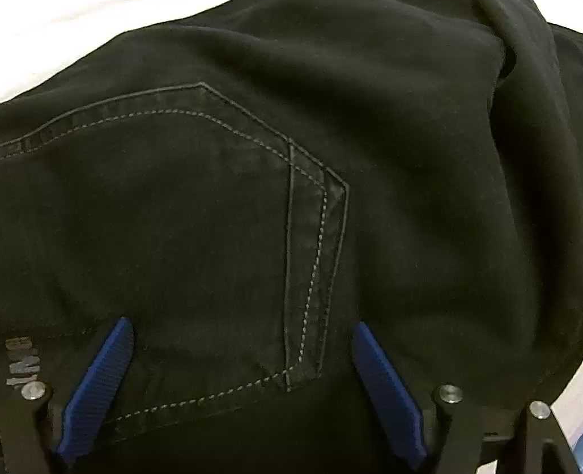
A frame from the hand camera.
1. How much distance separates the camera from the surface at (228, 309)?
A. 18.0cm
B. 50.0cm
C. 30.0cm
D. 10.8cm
D. 10.8cm
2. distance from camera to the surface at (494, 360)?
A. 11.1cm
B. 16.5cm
A. 11.1cm
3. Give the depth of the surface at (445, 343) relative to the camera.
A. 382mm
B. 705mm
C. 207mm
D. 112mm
D. 112mm
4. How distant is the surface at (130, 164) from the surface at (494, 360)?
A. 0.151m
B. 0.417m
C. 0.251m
A. 0.151m
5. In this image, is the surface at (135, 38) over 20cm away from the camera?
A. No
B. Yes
A. No
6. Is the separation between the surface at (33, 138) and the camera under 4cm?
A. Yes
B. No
B. No
